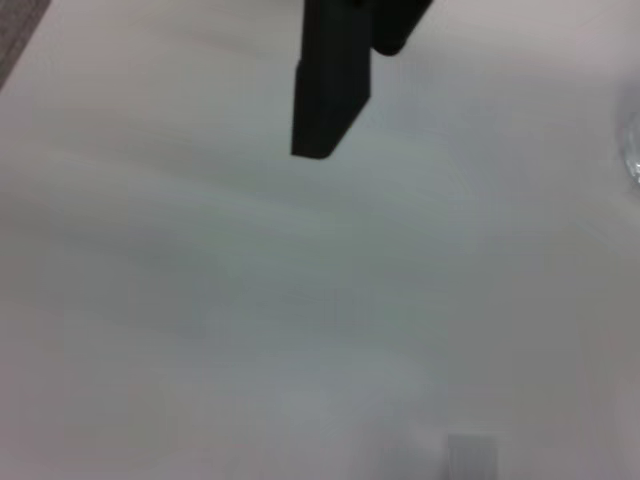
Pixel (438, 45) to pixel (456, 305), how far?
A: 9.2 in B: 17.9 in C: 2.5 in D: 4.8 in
D: 4.8 in
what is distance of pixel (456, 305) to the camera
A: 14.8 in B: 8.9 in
B: 8.9 in
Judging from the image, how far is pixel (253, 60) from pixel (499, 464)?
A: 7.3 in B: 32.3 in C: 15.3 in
A: 7.3 in
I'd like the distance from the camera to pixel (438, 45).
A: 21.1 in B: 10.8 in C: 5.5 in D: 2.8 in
B: 10.8 in
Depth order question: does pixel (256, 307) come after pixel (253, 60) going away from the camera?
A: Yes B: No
B: No
